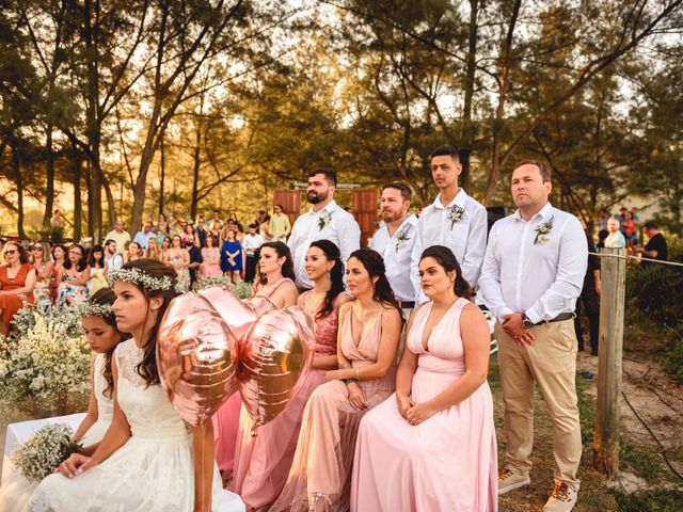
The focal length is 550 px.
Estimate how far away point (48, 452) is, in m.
2.334
